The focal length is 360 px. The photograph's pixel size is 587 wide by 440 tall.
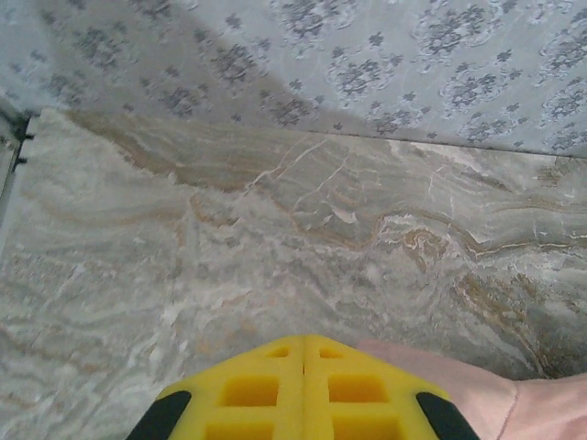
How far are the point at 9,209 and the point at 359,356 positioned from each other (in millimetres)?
405

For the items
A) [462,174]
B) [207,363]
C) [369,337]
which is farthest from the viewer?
[462,174]

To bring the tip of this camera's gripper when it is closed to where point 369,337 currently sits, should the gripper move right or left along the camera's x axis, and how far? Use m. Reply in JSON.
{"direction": "right", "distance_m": 0.070}

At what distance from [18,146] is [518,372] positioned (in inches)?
22.88

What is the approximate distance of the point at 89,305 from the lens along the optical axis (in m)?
0.334

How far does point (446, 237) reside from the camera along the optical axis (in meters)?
0.408

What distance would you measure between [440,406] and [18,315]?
386 mm

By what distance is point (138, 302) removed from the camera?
1.117ft

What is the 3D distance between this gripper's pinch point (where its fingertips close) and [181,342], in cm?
27.8

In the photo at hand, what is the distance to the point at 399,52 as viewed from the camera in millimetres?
307

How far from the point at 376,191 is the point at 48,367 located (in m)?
0.365

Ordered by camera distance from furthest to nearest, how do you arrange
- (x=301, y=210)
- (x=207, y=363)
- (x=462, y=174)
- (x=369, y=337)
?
1. (x=462, y=174)
2. (x=301, y=210)
3. (x=369, y=337)
4. (x=207, y=363)

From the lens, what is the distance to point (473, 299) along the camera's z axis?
39.0 cm

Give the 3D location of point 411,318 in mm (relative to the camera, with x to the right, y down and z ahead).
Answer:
(118, 102, 373)

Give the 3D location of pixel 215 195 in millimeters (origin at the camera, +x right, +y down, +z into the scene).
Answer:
(-87, -27, 385)

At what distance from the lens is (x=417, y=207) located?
41.5 centimetres

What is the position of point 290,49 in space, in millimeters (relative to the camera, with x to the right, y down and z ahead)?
(-7, -146, 305)

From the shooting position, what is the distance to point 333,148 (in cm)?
42.3

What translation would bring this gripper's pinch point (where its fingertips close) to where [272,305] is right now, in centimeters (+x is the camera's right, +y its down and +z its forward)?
(-2.6, 5.0, 26.5)

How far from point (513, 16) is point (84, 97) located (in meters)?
0.400

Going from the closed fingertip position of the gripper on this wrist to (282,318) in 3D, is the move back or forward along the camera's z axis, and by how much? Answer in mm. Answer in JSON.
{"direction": "forward", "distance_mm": 262}

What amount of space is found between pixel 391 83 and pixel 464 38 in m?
0.073

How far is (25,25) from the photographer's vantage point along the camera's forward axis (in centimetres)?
28.6

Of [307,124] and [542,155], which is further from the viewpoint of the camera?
[542,155]

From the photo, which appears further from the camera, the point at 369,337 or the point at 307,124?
the point at 307,124

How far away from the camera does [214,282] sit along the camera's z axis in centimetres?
35.7

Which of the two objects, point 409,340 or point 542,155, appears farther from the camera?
point 542,155
